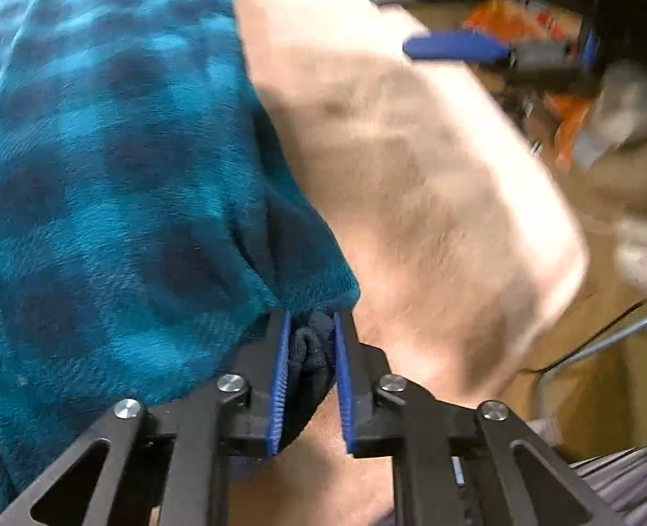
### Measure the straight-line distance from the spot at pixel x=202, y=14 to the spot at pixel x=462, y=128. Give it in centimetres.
20.2 centimetres

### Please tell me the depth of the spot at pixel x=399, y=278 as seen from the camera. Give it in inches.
6.0 inches

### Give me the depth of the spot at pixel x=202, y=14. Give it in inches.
6.5 inches

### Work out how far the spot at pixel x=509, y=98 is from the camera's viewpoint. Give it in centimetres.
107.7 centimetres

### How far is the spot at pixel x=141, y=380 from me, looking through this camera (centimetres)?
9.9 centimetres

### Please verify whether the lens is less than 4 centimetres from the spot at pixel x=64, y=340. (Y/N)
N

